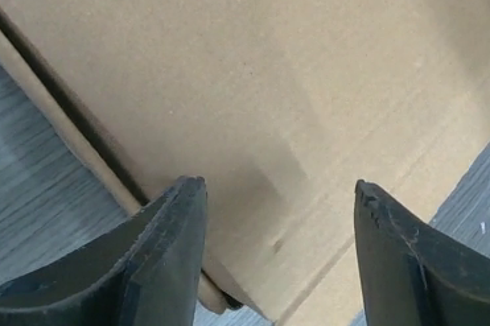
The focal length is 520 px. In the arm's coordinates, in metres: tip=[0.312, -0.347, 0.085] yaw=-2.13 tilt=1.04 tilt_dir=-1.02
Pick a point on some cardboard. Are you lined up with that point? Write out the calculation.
Cardboard: at (299, 17)
Where the gripper would land if it went straight down: (247, 184)
Offset right in the picture ≈ 0.024 m
Offset up in the picture ≈ 0.055 m
Picture right, in the arm's axes = (cos(yaw), sin(yaw)) = (cos(-2.13), sin(-2.13)) = (-0.531, -0.848)
Picture up, in the arm's axes = (-sin(yaw), cos(yaw)) = (0.848, -0.531)
Move = offset right × picture right + offset up × picture up = 0.024 × (-0.531, -0.848) + 0.055 × (0.848, -0.531) = (0.034, -0.050) m
Goal = tip + move = (0.312, -0.347) + (0.034, -0.050) = (0.346, -0.397) m
Distance to move = √(0.034² + (-0.050)²) = 0.060 m
Lined up (within 0.02 m)? 0.060 ≥ 0.02, so no
